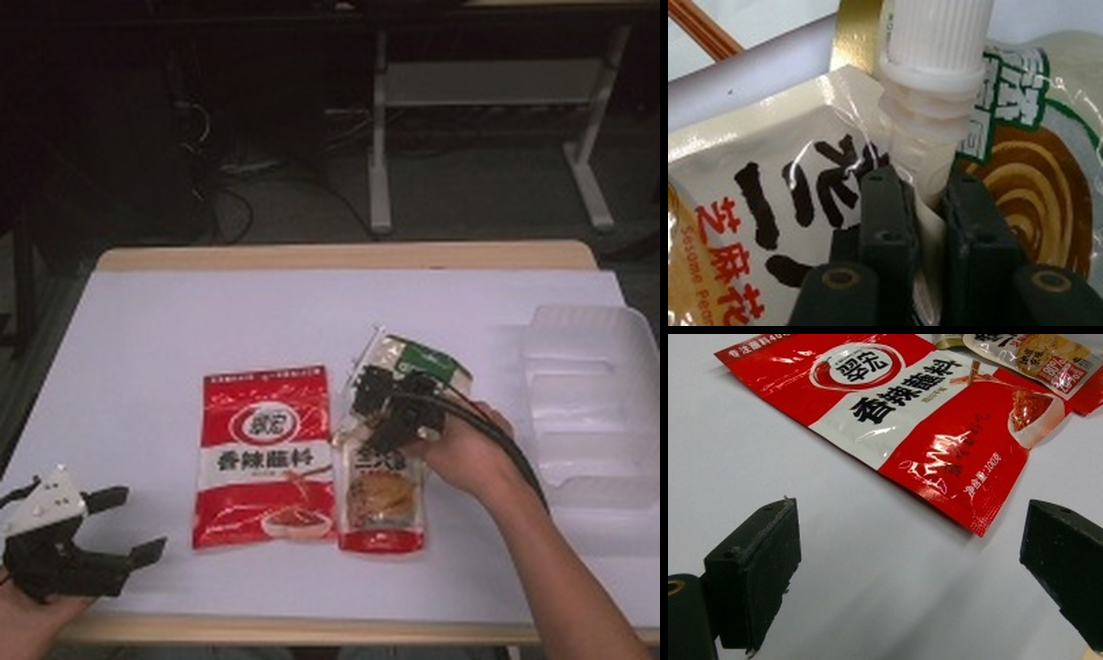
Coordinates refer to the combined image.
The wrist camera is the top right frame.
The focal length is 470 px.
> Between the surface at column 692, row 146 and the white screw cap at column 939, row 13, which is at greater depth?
The surface at column 692, row 146.
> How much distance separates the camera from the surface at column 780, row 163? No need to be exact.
Around 0.11 metres.
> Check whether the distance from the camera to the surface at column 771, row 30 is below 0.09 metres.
Nope.
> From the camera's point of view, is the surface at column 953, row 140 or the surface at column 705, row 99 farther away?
The surface at column 705, row 99.
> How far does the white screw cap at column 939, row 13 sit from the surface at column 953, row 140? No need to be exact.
Around 0.02 metres.
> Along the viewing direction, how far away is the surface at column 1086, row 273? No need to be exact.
Around 0.11 metres.
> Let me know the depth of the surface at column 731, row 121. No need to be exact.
Around 0.11 metres.
